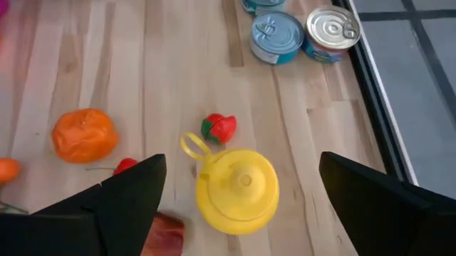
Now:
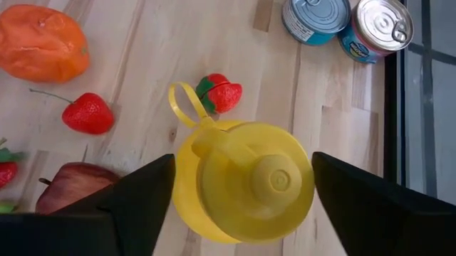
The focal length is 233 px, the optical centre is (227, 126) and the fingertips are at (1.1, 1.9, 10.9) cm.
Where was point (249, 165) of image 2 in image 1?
[229, 177]
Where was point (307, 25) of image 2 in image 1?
[271, 52]
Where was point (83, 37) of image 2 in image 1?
[110, 120]
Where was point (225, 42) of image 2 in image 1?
[212, 85]
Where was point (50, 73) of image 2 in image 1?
[95, 154]
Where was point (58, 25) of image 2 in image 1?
[92, 119]
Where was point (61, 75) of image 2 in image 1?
[102, 152]
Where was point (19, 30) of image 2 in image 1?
[71, 132]
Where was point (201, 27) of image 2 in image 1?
[191, 80]
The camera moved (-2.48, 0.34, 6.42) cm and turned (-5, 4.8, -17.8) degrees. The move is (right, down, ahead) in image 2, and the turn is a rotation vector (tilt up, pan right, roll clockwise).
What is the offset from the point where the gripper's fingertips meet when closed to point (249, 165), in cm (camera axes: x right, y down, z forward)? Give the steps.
In image 1: (229, 177)
Lens distortion: small
Corrected for the turn = (229, 177) rotated by (5, -4.8, 17.8) degrees = (197, 152)
Disparity in x = 197 - 249 = -52 px
Pixels from centre = 197 - 227 = -30 px
Depth = (focal length * move right - pixels from centre * move ahead) / disparity = (233 * (-2.48) - (-30) * 6.42) / (-52) = (-577.84 - (-192.6)) / (-52) = -385.24 / (-52) = 7.4 cm
Right of the camera = (x - centre x) * depth / focal length = (249 - 227) * 7.4 / 233 = 0.7 cm
Down from the camera = (y - centre y) * depth / focal length = (165 - 126) * 7.4 / 233 = 1.2 cm
Offset = (right, down, depth) - fingertips = (0.7, 1.2, 7.4) - (1.1, 1.9, 10.9) = (-0.4, -0.7, -3.5) cm
Would closing now pinch that exact spot? maybe
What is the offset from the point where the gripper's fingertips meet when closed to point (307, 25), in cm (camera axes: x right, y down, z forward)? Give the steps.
In image 1: (271, 52)
Lens distortion: small
Corrected for the turn = (271, 52) rotated by (5, -4.8, 17.8) degrees = (276, 45)
Disparity in x = 276 - 307 = -31 px
Pixels from centre = 276 - 227 = 49 px
Depth = (focal length * move right - pixels from centre * move ahead) / disparity = (233 * (-2.48) - 49 * 6.42) / (-31) = (-577.84 - 314.58) / (-31) = -892.42 / (-31) = 28.8 cm
Right of the camera ~ 10.0 cm
Down from the camera ~ -12.6 cm
Offset = (right, down, depth) - fingertips = (10.0, -12.6, 28.8) - (1.1, 1.9, 10.9) = (8.9, -14.5, 17.9) cm
Would closing now pinch that exact spot? no
